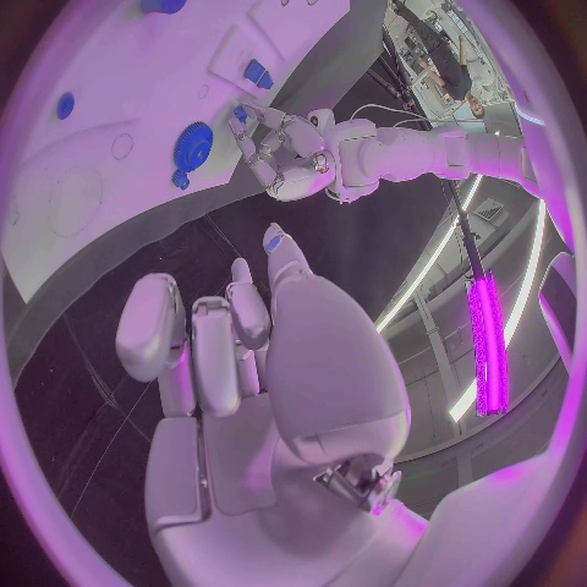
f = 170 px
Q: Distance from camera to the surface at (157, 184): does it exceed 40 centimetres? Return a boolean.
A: false
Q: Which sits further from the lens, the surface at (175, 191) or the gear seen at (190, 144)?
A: the surface at (175, 191)
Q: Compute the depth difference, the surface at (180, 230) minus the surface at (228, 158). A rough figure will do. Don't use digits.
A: forty-two centimetres
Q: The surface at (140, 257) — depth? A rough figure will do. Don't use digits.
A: fifty-one centimetres
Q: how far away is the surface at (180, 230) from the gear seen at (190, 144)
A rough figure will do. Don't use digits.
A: sixty-eight centimetres
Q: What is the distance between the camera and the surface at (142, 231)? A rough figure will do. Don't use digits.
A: nineteen centimetres
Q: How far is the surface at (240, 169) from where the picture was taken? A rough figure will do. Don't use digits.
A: thirty-five centimetres
